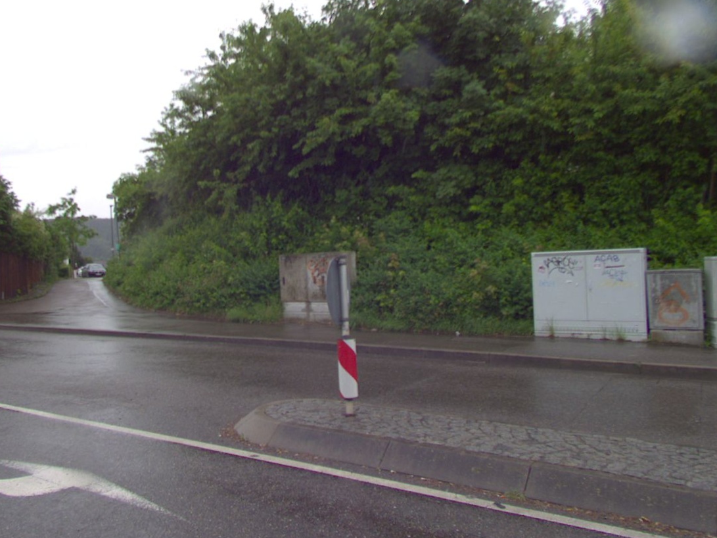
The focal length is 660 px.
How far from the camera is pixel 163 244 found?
22398 millimetres

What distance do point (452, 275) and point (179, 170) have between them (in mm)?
11286

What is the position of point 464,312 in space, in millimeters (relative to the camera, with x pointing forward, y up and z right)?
(13615, -827, 2041)

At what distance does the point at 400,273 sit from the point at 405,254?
43cm

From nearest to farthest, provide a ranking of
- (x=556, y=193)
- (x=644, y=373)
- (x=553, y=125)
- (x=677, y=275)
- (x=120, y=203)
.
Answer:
1. (x=644, y=373)
2. (x=677, y=275)
3. (x=553, y=125)
4. (x=556, y=193)
5. (x=120, y=203)

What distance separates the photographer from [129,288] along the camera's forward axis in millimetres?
20454

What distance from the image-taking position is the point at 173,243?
65.7ft

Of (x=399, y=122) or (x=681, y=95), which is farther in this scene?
(x=399, y=122)

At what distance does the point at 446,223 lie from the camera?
15.8m

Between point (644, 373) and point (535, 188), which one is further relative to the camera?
point (535, 188)

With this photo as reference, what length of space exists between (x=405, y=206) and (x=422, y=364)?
6.46m

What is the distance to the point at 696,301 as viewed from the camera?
1176 cm

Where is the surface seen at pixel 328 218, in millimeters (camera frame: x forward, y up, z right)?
(17957, 1331, -837)

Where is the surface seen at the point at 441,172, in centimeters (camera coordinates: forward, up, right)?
(1588, 219, 189)

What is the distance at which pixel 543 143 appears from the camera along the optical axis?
1571 centimetres

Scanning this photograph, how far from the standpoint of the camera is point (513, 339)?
43.0 feet

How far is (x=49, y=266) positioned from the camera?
3332cm

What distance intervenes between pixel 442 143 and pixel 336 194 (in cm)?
340

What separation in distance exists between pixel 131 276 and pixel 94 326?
260 inches

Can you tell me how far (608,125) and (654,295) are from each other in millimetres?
4684

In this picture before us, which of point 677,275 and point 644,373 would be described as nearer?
point 644,373

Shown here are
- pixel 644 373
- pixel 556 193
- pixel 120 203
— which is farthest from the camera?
pixel 120 203

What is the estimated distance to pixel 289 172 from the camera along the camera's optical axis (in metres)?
18.6
